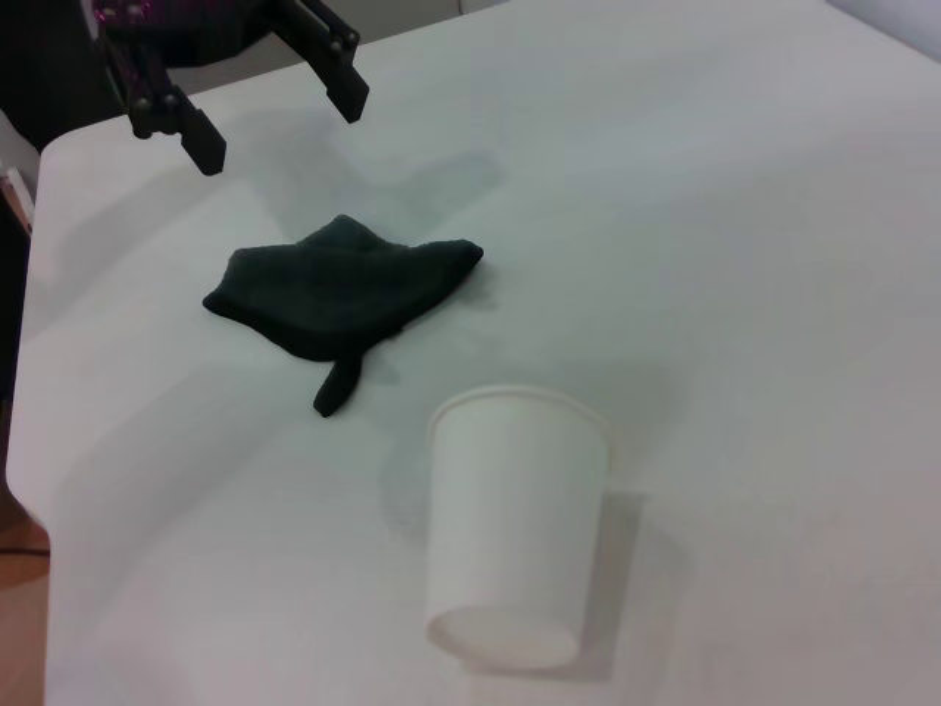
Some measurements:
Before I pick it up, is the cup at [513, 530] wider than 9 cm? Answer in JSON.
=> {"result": false}
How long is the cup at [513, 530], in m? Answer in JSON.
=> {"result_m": 0.102}
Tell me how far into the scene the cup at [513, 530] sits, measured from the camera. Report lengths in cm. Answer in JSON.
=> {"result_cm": 30.3}
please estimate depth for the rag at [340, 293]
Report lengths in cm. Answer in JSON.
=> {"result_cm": 49.3}
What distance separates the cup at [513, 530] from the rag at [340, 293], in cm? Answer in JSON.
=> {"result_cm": 22.9}
